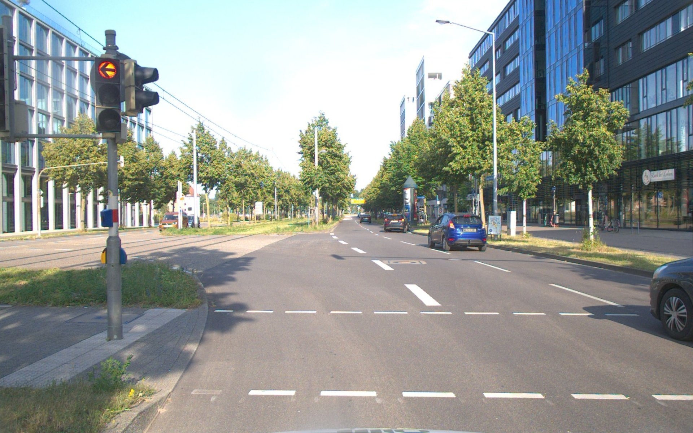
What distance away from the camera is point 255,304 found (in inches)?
383

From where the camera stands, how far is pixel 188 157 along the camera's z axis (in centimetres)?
5605

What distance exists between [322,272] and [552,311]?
6.53m

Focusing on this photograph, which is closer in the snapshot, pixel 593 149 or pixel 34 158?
pixel 593 149

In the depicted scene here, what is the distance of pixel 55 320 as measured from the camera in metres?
7.98

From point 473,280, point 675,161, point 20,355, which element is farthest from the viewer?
point 675,161

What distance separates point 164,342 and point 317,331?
1.88 metres

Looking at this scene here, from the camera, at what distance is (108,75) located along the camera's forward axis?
21.5ft

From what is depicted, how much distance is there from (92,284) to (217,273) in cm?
342

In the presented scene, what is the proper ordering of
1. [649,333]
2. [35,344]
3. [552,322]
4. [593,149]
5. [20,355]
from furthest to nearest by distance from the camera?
1. [593,149]
2. [552,322]
3. [649,333]
4. [35,344]
5. [20,355]

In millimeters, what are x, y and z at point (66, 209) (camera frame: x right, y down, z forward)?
(-37917, -431, 77444)

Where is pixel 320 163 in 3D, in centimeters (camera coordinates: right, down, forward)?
(-334, -499, 6114)

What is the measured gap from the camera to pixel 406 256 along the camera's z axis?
19.6m

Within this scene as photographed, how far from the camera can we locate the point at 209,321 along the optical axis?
8189 mm

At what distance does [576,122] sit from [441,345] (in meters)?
15.5

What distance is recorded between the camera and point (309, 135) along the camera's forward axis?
5864 cm

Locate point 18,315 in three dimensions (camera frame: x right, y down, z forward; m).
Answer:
(-4.72, 1.38, 8.23)

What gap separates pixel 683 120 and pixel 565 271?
33.2 m

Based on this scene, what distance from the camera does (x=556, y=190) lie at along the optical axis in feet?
199

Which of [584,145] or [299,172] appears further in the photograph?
[299,172]

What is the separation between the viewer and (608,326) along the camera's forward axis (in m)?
7.88

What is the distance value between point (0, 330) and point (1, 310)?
1.69m

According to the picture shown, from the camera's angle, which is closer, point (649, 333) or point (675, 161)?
point (649, 333)
